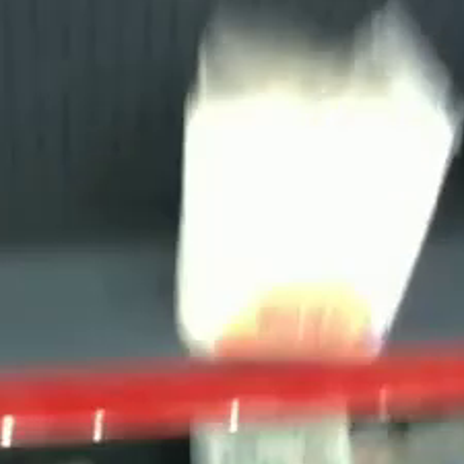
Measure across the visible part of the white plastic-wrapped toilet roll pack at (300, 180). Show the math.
True size ≈ 14.9 cm
Opposite edges: (184, 175), (438, 188)
Size in pixels = √((438 − 184)² + (188 − 175)²) = 254 px
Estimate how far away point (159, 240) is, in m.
0.572
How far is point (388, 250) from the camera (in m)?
0.420
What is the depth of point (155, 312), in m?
0.492
